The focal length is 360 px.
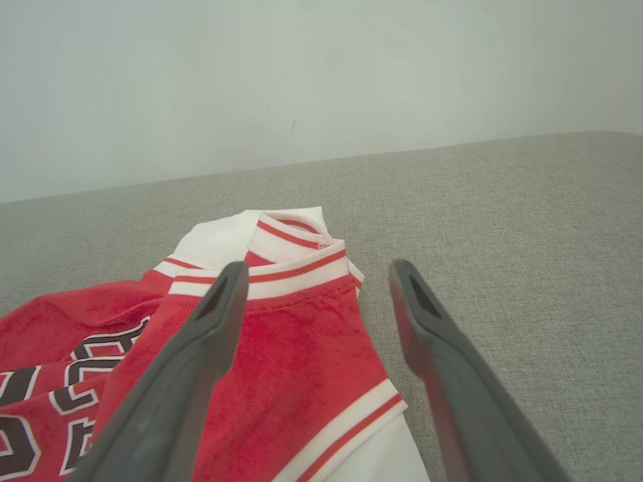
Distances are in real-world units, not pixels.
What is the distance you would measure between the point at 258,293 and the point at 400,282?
9.6 cm

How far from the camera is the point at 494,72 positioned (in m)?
0.474

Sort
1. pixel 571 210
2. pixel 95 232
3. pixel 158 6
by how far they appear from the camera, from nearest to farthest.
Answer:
pixel 571 210 < pixel 95 232 < pixel 158 6

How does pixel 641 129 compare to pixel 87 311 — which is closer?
pixel 87 311

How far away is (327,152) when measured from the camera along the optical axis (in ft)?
1.865

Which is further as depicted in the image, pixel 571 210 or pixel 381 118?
pixel 381 118

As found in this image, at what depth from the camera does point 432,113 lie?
51.6 centimetres

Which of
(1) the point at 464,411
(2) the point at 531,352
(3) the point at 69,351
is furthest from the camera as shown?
(3) the point at 69,351

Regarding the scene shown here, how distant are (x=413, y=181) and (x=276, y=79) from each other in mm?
290

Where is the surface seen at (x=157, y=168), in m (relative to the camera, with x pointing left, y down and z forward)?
(0.284, -0.126, 0.615)

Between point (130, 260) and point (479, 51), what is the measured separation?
488 millimetres

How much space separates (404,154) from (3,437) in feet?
1.327

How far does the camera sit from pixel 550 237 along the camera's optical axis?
0.812 feet

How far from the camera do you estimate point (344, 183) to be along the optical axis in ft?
1.165

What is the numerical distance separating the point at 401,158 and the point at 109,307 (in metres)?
0.312

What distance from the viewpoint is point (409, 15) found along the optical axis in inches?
17.50

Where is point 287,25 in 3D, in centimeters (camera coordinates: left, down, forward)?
(4.6, -28.9, 46.7)

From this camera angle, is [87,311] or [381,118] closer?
[87,311]

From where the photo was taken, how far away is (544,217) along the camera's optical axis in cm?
26.5

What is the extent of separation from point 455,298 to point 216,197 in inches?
10.39

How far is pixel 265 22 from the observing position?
1.529ft

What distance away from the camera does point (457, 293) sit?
0.727 feet

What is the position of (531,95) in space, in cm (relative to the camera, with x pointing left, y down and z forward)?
(-29.8, -20.6, 48.6)
